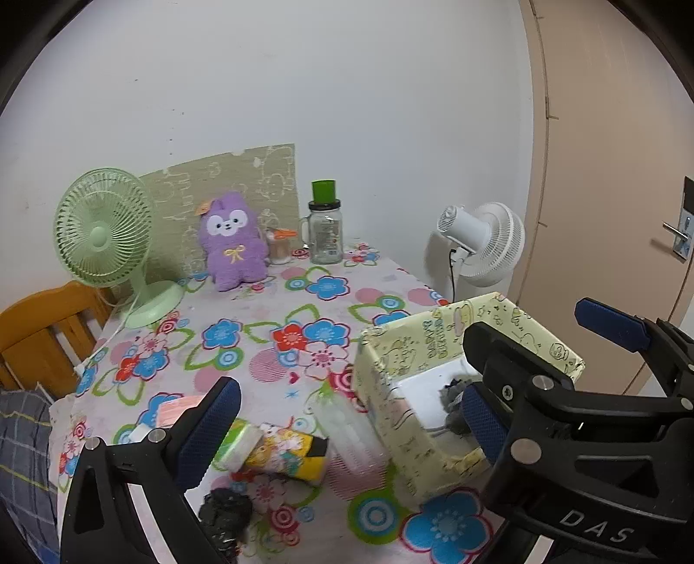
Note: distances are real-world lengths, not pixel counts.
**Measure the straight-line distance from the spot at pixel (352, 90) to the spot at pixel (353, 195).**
306 mm

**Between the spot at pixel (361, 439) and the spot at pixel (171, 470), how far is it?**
231 mm

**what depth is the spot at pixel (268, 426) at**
244 mm

